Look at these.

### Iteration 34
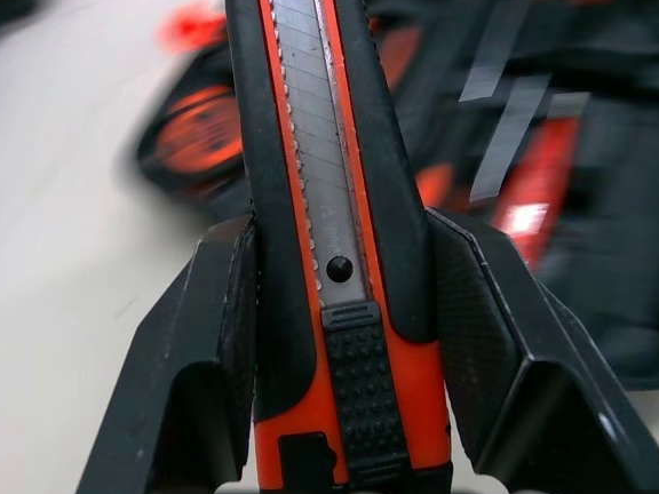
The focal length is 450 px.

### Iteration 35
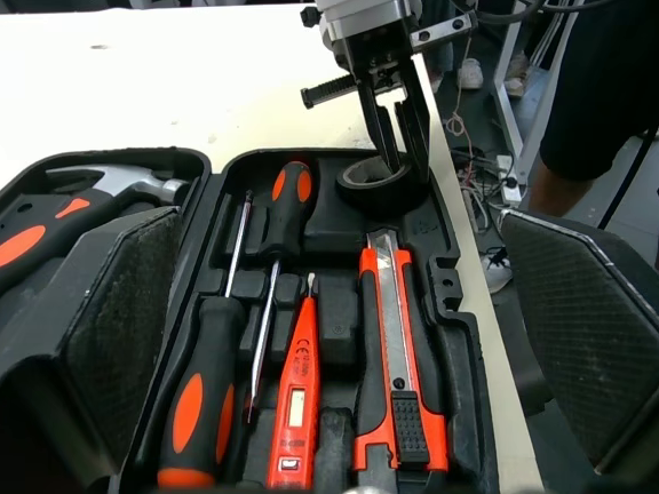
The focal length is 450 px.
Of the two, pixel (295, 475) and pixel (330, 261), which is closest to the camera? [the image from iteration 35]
That's pixel (295, 475).
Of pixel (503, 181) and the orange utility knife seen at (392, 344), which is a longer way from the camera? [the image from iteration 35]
Pixel (503, 181) is the more distant one.
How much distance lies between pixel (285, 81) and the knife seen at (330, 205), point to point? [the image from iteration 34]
About 32 mm, straight-line.
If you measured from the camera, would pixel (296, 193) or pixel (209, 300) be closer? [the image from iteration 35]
Pixel (209, 300) is in front.
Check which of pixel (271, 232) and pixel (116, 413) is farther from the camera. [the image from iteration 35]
Farther: pixel (271, 232)
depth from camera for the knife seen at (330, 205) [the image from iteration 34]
About 91 mm from the camera.
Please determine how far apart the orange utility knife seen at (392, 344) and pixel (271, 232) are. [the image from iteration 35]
98 mm or so.
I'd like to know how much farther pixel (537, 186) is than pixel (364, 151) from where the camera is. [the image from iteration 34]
Depth difference is 133 mm.
